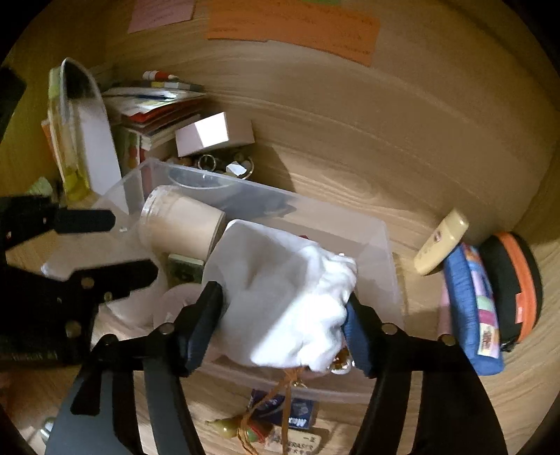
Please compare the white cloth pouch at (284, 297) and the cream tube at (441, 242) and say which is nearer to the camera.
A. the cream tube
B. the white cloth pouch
B.
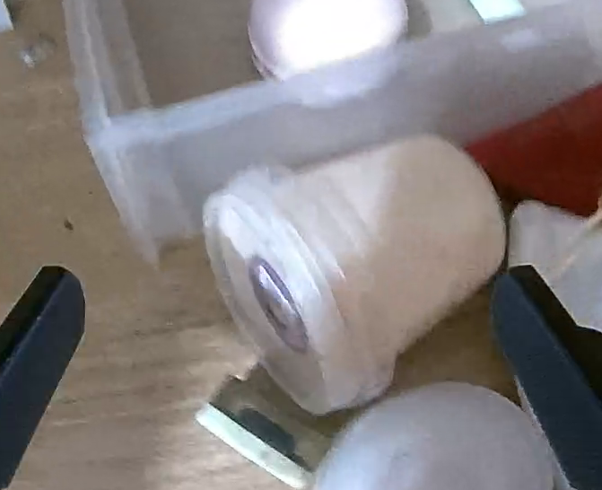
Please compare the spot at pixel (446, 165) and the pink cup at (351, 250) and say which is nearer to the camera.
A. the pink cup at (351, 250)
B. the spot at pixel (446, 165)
A.
